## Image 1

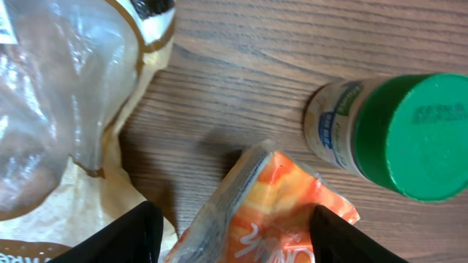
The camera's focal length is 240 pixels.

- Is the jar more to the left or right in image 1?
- right
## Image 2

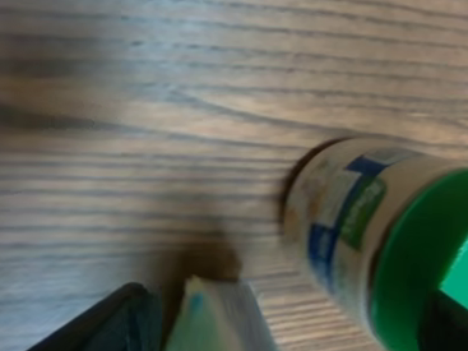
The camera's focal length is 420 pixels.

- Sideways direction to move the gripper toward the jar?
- right
